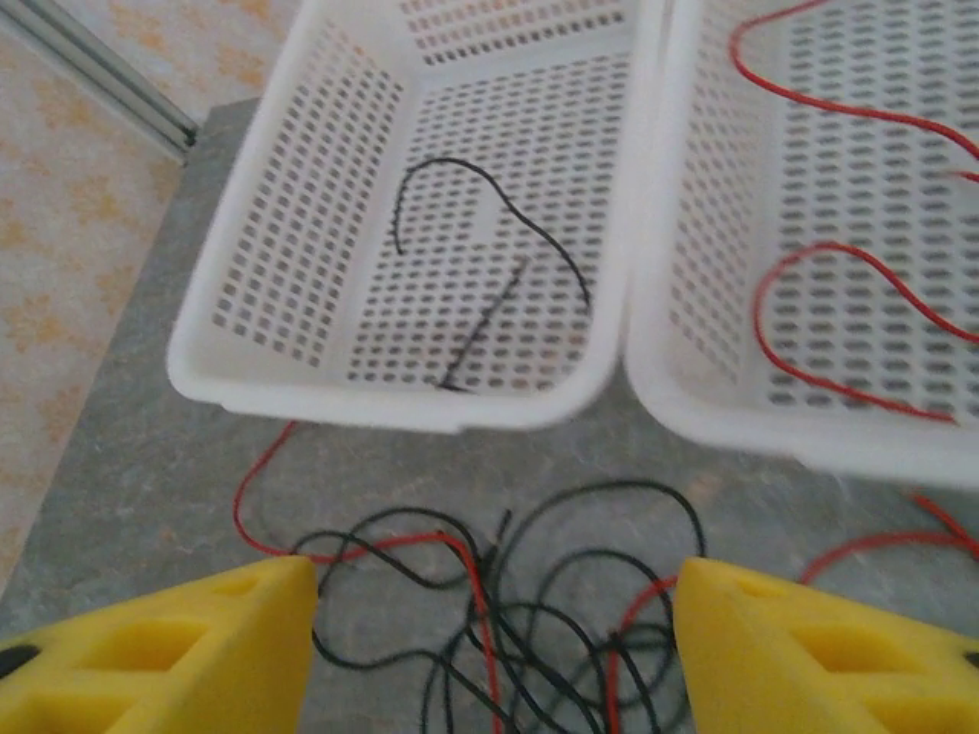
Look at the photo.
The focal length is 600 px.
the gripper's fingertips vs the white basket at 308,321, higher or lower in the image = lower
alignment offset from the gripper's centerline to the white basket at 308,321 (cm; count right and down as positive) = [-12.8, 8.1]
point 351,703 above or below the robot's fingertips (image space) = below
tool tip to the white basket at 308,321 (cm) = 34.3
